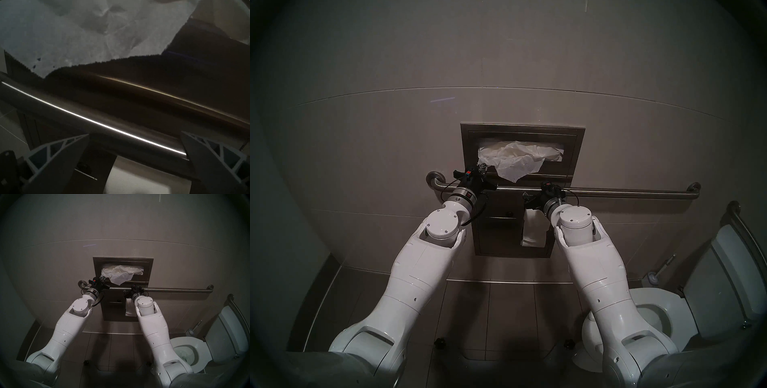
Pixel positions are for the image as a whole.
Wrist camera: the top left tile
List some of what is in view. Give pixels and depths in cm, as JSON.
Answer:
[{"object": "grab bar", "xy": [93, 117], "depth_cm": 13.2}]

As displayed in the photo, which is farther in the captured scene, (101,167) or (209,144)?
(101,167)

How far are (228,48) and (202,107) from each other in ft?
0.23

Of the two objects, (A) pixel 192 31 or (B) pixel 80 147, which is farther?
(A) pixel 192 31

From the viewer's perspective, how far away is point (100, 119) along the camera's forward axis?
0.13 meters

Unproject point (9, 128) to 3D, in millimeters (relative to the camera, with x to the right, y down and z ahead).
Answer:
(-358, 95, 369)

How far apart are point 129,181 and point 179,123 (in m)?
0.11

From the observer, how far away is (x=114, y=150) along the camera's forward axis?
0.400 feet

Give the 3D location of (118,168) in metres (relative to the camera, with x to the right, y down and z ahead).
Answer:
(-0.011, 0.104, 0.189)

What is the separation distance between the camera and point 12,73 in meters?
0.24

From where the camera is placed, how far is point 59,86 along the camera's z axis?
0.22m

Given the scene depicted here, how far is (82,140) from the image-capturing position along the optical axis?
98mm

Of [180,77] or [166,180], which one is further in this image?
[166,180]

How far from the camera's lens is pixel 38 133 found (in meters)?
0.29

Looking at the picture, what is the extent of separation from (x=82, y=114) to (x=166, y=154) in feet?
0.29

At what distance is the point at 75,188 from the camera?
35.7cm

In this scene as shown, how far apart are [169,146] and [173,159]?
0.01m

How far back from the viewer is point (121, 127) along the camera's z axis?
0.12 metres
